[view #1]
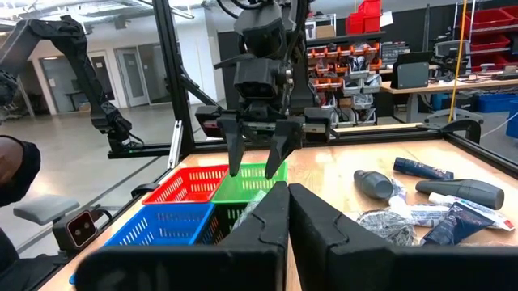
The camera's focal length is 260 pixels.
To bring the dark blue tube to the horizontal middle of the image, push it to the left.
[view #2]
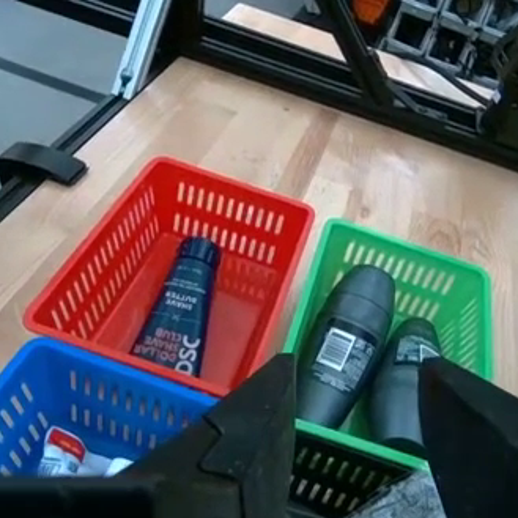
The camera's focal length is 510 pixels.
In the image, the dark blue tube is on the left.
